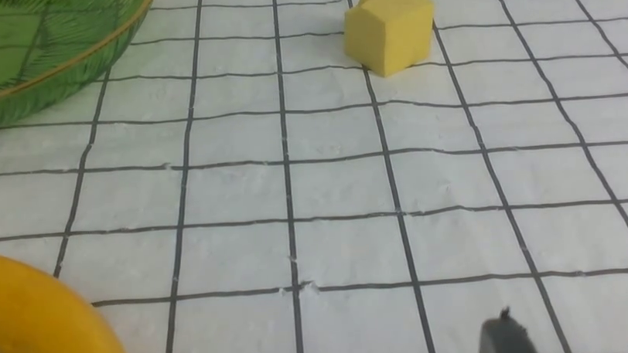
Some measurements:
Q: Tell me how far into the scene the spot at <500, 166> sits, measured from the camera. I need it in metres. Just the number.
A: 0.340
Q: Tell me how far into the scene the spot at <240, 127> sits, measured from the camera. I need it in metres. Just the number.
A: 0.366
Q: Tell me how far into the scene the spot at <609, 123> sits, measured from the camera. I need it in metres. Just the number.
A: 0.363
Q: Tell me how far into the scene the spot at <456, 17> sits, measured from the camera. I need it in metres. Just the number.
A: 0.448
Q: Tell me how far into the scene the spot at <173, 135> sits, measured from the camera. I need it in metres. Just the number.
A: 0.362
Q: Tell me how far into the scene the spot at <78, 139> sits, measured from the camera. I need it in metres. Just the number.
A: 0.361
